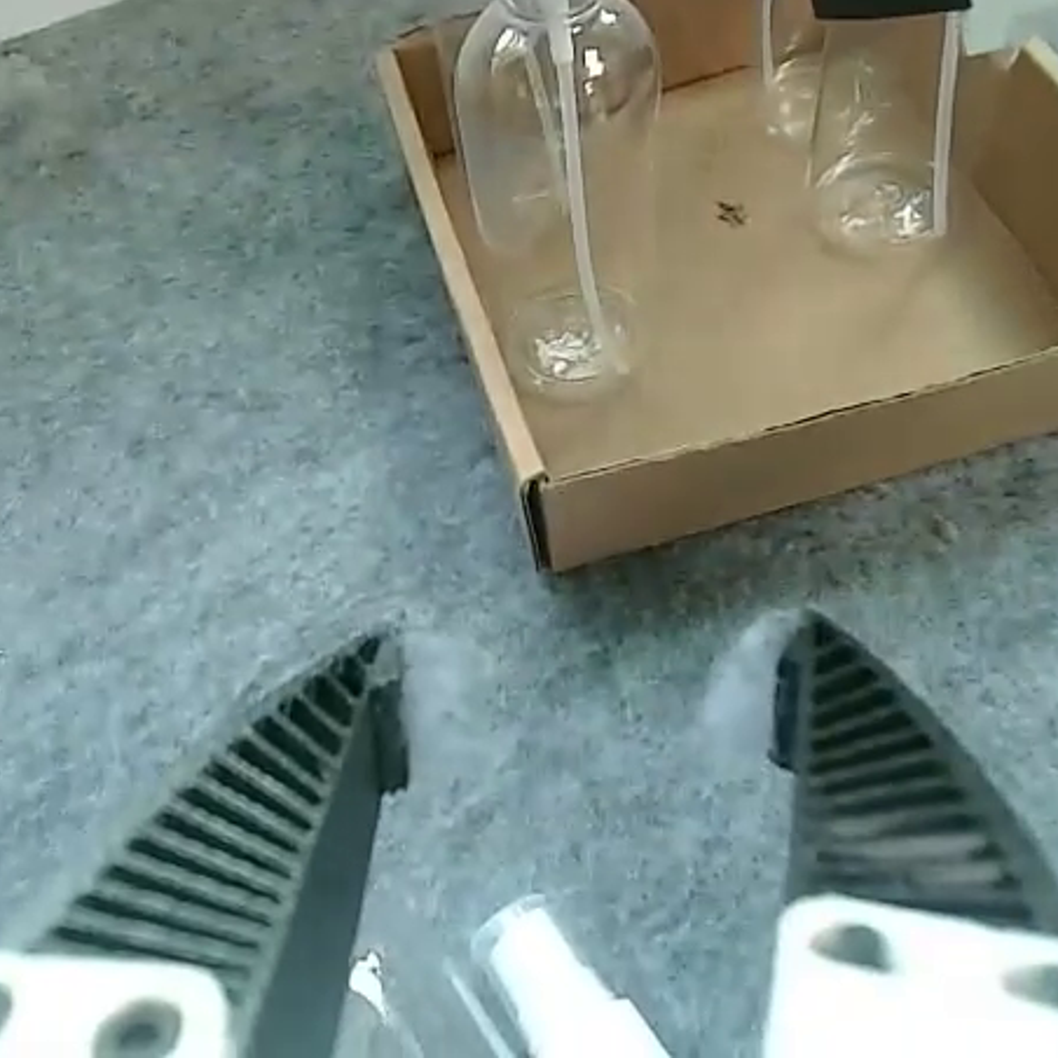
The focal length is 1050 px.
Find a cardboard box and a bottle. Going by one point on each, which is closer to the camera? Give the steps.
Cardboard box: at (806, 373), depth ≈ 26.4 cm
Bottle: at (558, 64), depth ≈ 19.9 cm
Depths: 19.9 < 26.4
Closer: bottle
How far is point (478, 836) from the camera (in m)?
0.217
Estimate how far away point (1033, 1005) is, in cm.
7.2
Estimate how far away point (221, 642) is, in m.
0.248
